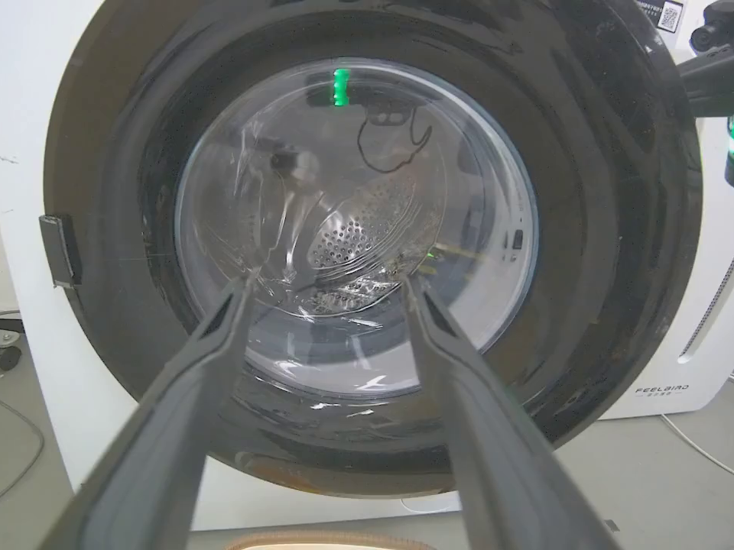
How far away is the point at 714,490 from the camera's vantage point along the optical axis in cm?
74.6

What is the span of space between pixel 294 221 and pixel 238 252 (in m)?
0.07

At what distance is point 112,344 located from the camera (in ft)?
1.08

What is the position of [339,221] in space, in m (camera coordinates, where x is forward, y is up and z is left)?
(0.397, 0.057, 0.030)

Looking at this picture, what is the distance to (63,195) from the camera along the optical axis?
270 millimetres

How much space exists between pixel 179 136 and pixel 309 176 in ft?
0.41

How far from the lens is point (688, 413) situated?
3.084ft

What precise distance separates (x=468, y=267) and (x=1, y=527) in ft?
2.51

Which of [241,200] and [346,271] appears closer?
[241,200]

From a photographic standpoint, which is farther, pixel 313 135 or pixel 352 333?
pixel 352 333

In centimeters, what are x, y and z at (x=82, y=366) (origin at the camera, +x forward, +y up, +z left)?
(36.5, -9.7, 30.0)

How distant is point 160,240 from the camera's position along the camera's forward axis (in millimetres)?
325

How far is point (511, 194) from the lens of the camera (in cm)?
39.0

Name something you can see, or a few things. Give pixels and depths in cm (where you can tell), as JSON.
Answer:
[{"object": "clear glass bowl", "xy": [354, 230]}, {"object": "door", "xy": [613, 230]}, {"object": "washing machine", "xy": [1, 114], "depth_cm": 25.8}]

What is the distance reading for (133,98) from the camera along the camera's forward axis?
0.835 ft

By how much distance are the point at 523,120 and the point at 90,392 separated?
50.8 centimetres

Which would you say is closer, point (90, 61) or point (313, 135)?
point (90, 61)

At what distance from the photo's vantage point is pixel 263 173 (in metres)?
0.35
